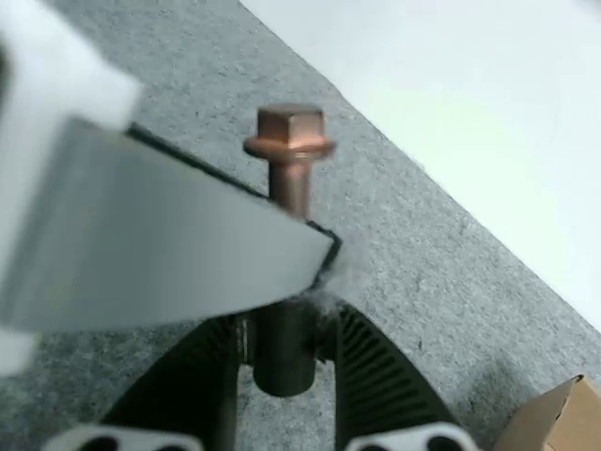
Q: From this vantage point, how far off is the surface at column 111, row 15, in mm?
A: Close to 370 mm.
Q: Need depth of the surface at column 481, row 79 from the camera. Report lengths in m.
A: Approximately 0.404 m.
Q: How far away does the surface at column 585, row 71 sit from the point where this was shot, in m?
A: About 0.354 m from the camera.
